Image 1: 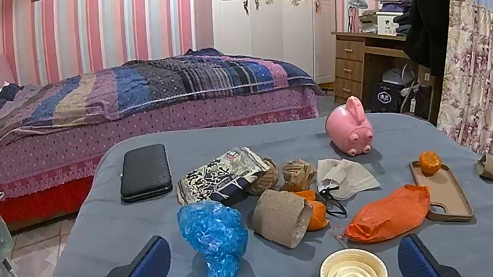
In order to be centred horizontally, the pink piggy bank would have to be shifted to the left.
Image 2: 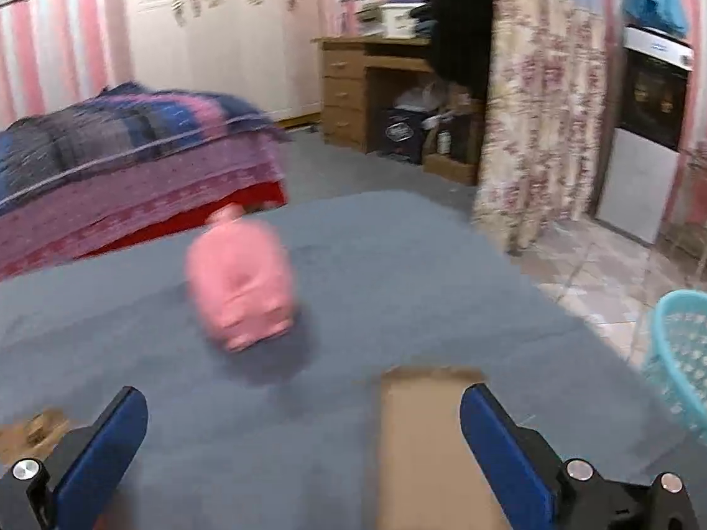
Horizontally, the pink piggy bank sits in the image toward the left.
